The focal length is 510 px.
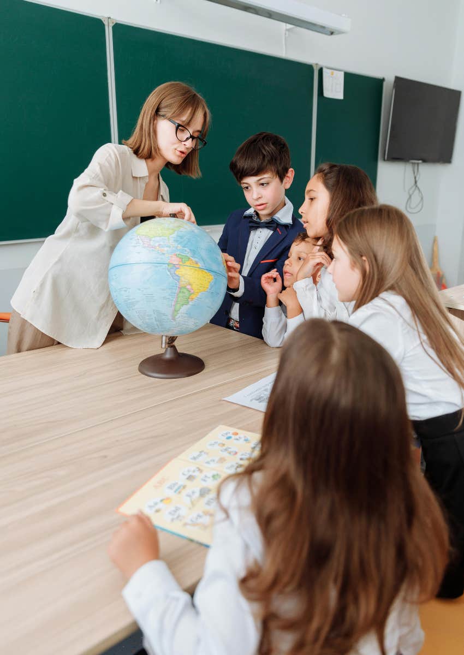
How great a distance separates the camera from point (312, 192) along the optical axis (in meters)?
1.77

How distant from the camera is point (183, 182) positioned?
3488 mm

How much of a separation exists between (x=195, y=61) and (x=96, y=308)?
7.81ft

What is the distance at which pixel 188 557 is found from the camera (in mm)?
779

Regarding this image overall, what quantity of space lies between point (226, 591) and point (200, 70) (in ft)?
11.4

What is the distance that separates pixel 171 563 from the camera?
768mm

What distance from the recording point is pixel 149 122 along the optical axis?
1.74 metres

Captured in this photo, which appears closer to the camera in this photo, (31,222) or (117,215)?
(117,215)

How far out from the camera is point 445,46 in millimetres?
5266

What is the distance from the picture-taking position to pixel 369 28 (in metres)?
4.43

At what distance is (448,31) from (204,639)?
6.20m

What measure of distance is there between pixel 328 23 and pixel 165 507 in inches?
135

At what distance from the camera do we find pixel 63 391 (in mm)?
1386

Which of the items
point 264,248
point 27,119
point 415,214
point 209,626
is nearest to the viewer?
point 209,626

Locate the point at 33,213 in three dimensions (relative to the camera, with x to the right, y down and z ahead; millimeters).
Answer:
(-1119, -643, 2842)

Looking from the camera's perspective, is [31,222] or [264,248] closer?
[264,248]

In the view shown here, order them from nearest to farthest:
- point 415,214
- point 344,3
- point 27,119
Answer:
point 27,119
point 344,3
point 415,214

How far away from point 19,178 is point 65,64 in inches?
27.2

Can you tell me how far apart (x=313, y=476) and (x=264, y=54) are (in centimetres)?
381

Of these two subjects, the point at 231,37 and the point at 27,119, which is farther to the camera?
the point at 231,37

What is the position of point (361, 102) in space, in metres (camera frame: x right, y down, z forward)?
(1.16, -2.01, 4.52)

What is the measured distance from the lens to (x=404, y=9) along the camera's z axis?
4.68 m

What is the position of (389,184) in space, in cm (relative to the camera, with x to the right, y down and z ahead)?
(157, -143, 504)
